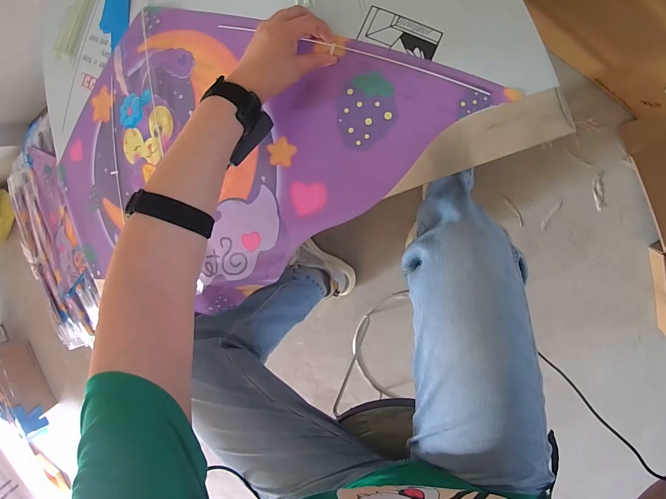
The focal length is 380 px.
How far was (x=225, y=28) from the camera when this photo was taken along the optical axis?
1.406 feet

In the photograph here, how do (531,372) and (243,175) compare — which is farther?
(243,175)

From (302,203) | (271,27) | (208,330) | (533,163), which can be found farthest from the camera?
(533,163)

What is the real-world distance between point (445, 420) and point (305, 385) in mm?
724

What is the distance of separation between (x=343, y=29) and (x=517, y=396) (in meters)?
0.463

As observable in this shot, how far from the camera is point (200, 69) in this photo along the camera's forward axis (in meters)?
0.450

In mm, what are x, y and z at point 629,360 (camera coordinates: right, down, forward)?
(803, 328, 784)

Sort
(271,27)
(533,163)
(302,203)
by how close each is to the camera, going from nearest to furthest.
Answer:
(271,27)
(302,203)
(533,163)

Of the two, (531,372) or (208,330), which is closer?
(531,372)

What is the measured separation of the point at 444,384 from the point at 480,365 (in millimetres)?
49

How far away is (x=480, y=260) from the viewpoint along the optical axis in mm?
355

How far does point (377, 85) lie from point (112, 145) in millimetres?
424

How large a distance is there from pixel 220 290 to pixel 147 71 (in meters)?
0.347

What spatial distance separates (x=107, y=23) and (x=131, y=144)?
0.761 ft

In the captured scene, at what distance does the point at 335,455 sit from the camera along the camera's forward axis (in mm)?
495

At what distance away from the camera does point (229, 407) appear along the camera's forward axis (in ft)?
1.673

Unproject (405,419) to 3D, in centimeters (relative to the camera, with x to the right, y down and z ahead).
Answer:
(10.4, 26.2, 53.4)

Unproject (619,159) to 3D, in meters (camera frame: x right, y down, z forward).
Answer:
(0.671, -0.207, 0.693)

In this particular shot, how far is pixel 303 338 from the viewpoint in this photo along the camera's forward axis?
3.301 feet

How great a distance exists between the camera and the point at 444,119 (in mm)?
393

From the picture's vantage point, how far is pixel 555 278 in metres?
0.811

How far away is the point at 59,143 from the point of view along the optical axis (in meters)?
0.557

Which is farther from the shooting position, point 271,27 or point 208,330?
point 208,330
